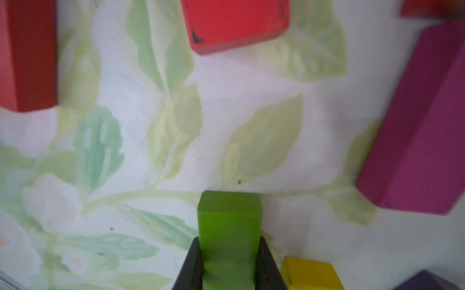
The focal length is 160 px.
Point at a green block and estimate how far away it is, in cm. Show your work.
Pixel: (228, 212)
Edge pixels: (199, 240), (259, 240)
Span in the image = 259 - 199 = 60 px
Real span ≈ 2.9 cm
Distance = focal length × real span / span in the image = 160 × 2.9 / 60 = 7.7 cm
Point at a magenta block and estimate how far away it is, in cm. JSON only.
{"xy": [412, 176], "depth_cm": 6.1}
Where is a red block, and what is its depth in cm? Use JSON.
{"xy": [225, 24], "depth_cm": 4.8}
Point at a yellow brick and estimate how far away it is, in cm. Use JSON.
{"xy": [306, 275], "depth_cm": 9.1}
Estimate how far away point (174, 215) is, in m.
0.094
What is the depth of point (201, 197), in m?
0.082
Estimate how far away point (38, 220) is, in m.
0.103
